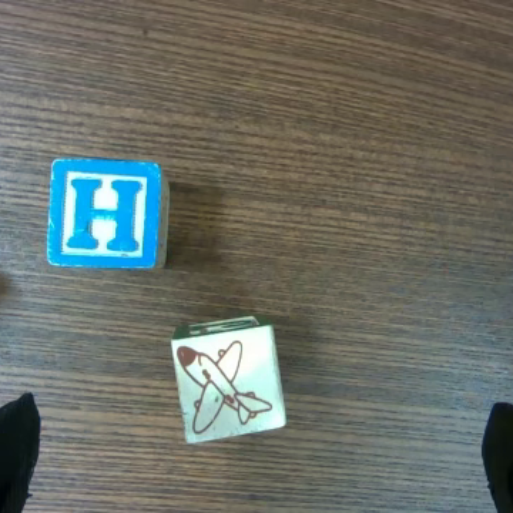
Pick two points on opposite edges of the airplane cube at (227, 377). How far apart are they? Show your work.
True span ≈ 2.9 cm
Opposite edges: (176, 386), (278, 370)
Span in the image = √((278 − 176)² + (386 − 370)²) = 103 px
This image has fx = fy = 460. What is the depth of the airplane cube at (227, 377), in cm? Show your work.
Distance from the camera = focal length × true span ÷ span in the image = 460 × 2.9 ÷ 103 = 13.0 cm
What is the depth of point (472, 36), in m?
0.178
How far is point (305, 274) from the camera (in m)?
0.168
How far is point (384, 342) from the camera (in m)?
0.171
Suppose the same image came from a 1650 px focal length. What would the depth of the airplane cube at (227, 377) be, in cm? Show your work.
Distance from the camera = focal length × true span ÷ span in the image = 1650 × 2.9 ÷ 103 = 46.5 cm
